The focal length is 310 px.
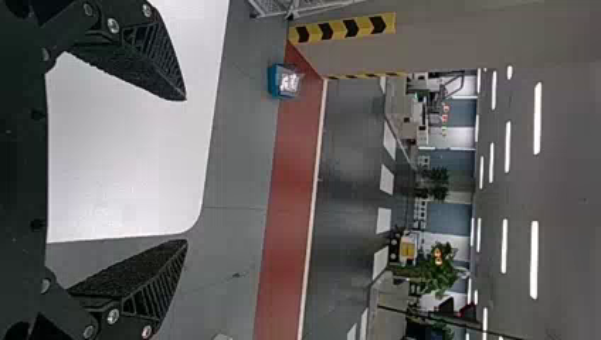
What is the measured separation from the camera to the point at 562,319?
3923 millimetres

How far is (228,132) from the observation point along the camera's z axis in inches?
69.40

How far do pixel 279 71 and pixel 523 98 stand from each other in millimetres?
6546

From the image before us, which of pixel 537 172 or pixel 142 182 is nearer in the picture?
pixel 142 182

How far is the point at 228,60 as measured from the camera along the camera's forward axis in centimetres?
172.6

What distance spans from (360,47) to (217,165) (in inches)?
57.91

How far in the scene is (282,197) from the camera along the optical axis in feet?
8.024

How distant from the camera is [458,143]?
40.803ft

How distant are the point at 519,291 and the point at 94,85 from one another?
735.5 cm

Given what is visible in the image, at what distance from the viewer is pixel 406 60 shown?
2.498 m

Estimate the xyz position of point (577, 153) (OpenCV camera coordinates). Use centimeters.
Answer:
(339.6, -18.8, 380.1)

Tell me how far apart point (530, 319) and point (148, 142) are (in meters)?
6.590

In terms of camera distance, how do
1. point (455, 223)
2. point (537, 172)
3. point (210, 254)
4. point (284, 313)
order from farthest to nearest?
1. point (455, 223)
2. point (537, 172)
3. point (284, 313)
4. point (210, 254)

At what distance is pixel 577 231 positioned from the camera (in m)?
3.660

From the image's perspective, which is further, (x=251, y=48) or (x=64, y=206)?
(x=251, y=48)

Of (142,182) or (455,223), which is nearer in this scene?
(142,182)

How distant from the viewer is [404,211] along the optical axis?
10190 mm

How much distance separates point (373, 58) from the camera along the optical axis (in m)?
2.537

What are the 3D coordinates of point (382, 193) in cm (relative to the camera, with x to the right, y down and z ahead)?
(164.9, 53.0, 661.0)

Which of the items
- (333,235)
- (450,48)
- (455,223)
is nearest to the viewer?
(450,48)

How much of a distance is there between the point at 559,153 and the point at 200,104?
5.483 metres

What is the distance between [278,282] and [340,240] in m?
1.658

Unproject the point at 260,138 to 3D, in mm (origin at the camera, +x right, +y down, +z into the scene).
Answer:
(-303, -206, 2070)
